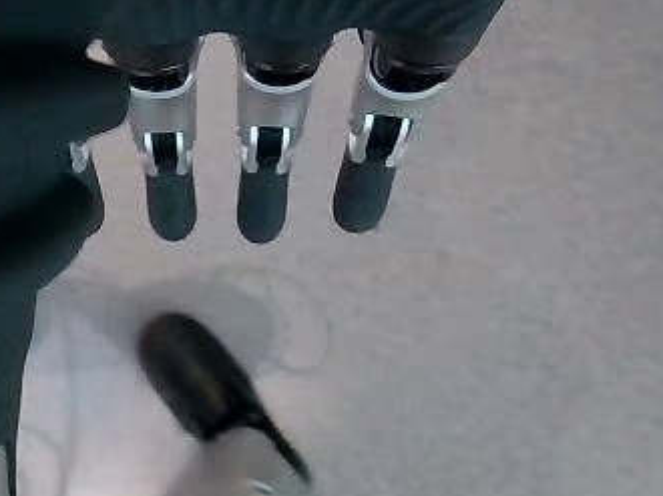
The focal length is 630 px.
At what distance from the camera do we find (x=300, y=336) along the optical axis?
551 mm

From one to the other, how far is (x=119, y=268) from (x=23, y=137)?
20.06 inches

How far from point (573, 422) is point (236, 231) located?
32.5 centimetres

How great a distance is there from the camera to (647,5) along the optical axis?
646 mm

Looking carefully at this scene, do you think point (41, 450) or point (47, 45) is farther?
point (41, 450)

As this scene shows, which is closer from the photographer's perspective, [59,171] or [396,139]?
[59,171]

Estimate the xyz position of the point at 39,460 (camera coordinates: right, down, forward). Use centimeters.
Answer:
(-25.4, 18.3, 50.2)

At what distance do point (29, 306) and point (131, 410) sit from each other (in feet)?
1.597

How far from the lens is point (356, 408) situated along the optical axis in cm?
54.3

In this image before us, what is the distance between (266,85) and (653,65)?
554mm

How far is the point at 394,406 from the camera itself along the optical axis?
1.796 feet

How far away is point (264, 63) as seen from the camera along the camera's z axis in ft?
0.512

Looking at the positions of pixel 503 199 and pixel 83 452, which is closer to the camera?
pixel 83 452

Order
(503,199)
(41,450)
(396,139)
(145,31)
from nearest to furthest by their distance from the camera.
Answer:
(145,31) → (396,139) → (41,450) → (503,199)

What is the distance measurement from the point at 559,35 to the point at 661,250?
0.200 m

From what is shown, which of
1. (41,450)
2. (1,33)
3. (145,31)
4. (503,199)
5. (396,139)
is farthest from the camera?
(503,199)

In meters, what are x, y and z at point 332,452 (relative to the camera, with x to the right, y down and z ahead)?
(0.003, 0.173, 0.532)

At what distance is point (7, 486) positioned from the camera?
0.280 ft

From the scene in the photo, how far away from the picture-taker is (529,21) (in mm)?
630

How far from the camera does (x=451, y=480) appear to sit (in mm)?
540

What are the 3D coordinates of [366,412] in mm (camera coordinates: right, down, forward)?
(31, 139, 544)

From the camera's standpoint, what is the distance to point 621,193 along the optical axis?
0.607 m

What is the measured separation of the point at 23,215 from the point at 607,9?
657 millimetres
